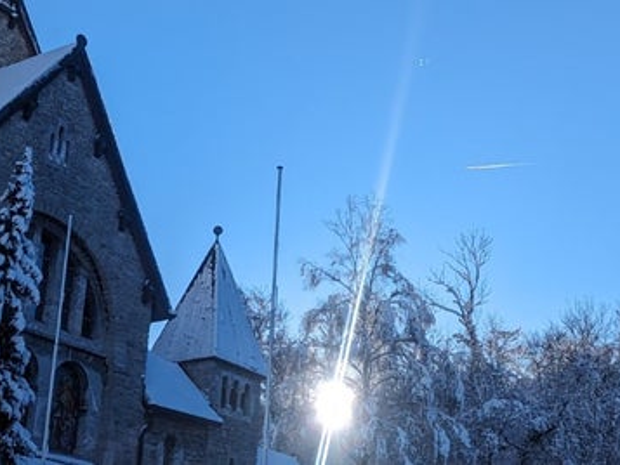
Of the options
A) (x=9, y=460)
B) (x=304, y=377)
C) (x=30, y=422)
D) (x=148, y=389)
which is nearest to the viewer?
(x=9, y=460)

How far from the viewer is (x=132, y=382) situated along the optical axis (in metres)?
21.6

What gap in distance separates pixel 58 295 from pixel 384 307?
30.9 ft

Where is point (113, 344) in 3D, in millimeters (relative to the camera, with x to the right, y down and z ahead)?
(-4229, 2423, 21325)

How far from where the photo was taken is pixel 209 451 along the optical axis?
80.9 feet

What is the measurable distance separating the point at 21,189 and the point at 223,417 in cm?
1151

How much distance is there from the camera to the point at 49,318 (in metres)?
19.8

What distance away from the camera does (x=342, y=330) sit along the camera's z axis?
26210mm

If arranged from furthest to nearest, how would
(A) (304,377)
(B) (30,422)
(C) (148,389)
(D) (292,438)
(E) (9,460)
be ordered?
1. (D) (292,438)
2. (A) (304,377)
3. (C) (148,389)
4. (B) (30,422)
5. (E) (9,460)

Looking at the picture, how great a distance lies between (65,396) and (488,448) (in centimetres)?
1299

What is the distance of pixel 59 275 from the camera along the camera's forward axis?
20.4 meters

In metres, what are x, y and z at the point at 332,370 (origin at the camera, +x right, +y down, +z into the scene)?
(0.61, 3.70, 26.09)

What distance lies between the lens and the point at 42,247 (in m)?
20.3

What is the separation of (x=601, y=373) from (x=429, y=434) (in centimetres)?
883

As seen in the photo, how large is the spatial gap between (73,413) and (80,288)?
2636mm

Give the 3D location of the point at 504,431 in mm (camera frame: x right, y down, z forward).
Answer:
(5781, 5910, 28637)

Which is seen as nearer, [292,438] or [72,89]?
[72,89]

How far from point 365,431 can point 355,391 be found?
57.1 inches

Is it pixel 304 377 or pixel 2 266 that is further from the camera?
pixel 304 377

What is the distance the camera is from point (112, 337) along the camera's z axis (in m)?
21.4

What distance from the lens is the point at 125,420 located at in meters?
21.2

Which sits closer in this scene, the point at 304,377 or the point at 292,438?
the point at 304,377

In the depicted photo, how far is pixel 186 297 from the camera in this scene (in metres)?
28.1
